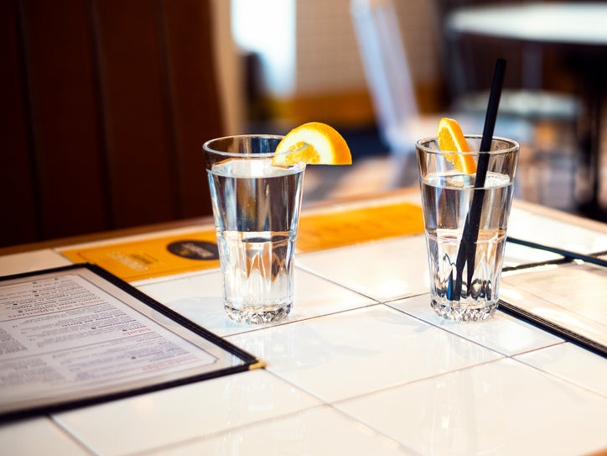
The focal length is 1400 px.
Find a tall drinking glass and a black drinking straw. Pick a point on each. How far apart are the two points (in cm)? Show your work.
Tall drinking glass: pixel (254, 224), depth ≈ 102.8 cm
Black drinking straw: pixel (479, 186), depth ≈ 103.3 cm
Difference in the image plane ≈ 16.7 cm
Depth difference = 103.3 − 102.8 = 0.5 cm
Distance = √(difference in the image plane² + depth difference²) = √(16.7² + 0.5²) = 16.7 cm
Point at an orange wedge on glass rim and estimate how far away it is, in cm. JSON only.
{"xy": [314, 146], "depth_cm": 105.8}
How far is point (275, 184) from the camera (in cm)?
101.8
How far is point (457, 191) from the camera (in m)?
1.032
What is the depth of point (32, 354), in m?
0.965
